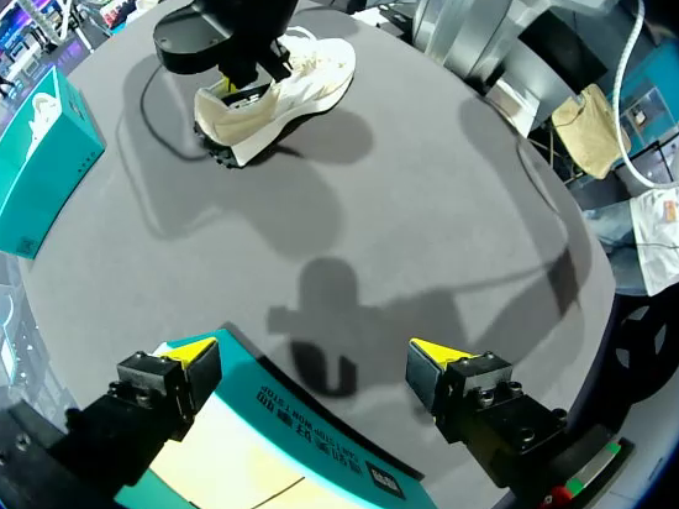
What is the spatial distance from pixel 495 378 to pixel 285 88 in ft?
1.096

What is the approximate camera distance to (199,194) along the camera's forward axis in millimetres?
316

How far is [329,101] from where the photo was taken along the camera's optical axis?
1.134 feet

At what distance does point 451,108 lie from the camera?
0.388m

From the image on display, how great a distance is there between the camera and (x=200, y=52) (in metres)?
0.123

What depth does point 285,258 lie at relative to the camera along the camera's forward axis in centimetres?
31.3

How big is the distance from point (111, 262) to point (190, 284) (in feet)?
0.508

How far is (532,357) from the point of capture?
1.051 feet

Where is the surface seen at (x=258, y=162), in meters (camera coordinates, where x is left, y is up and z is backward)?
(0.110, 0.127, -0.332)

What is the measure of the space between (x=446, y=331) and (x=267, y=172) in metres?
0.320

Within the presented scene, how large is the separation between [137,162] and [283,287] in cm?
32.3

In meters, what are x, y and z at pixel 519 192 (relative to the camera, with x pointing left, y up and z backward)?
(-0.316, 0.107, -0.370)

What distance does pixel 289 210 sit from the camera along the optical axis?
0.324 metres

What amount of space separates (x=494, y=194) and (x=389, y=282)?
0.765 feet

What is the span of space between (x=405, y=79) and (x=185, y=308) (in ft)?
1.684

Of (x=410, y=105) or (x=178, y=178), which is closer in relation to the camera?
(x=178, y=178)

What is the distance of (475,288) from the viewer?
0.330 meters

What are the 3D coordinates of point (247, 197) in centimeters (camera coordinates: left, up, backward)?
(12.0, 7.5, -32.2)

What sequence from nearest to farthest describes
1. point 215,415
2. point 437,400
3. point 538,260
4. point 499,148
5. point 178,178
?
point 437,400
point 215,415
point 178,178
point 538,260
point 499,148

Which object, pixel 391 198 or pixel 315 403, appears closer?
pixel 315 403

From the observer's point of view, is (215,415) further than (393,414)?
No

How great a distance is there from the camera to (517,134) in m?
0.398

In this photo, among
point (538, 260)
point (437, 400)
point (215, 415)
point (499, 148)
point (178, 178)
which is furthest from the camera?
point (499, 148)
